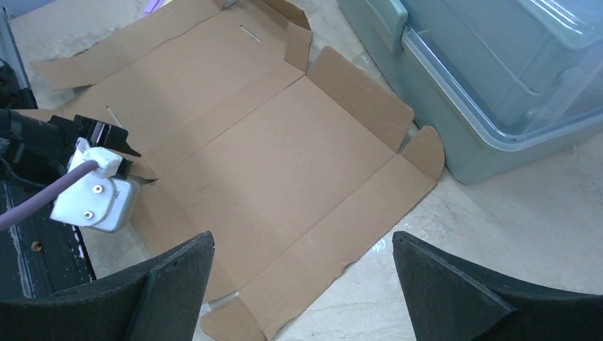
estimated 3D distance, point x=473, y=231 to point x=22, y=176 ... 43.5 cm
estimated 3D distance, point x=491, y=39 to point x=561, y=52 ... 6.1 cm
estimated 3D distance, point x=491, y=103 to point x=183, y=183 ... 35.8 cm
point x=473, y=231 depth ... 34.2 cm
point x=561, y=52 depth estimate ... 20.6 cm
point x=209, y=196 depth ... 38.8 cm
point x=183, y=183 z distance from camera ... 40.0 cm
